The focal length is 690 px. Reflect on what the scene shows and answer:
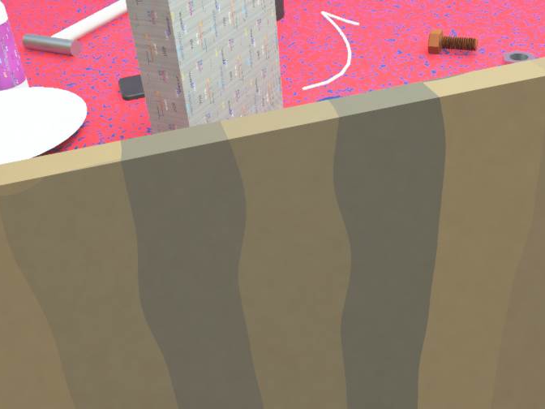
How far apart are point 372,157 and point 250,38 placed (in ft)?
1.506

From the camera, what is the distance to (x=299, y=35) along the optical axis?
1121 millimetres

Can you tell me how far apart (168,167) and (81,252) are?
0.204 ft

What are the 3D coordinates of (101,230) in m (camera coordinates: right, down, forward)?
(-0.083, 0.013, 0.331)

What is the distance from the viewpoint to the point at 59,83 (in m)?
1.041

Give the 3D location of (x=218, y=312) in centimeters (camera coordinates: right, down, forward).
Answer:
(-3.0, 6.0, 37.9)

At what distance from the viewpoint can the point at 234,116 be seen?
780 millimetres

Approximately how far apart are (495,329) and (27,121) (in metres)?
0.712

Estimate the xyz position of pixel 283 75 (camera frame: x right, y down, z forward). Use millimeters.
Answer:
(16, -186, 996)

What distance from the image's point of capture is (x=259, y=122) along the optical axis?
0.334m

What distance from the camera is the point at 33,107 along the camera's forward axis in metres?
0.965

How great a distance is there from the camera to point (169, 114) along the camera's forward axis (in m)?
0.710

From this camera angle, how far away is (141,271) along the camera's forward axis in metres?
0.351

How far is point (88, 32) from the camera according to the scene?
120.4 centimetres

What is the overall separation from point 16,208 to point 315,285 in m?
0.166

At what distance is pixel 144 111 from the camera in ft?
3.079
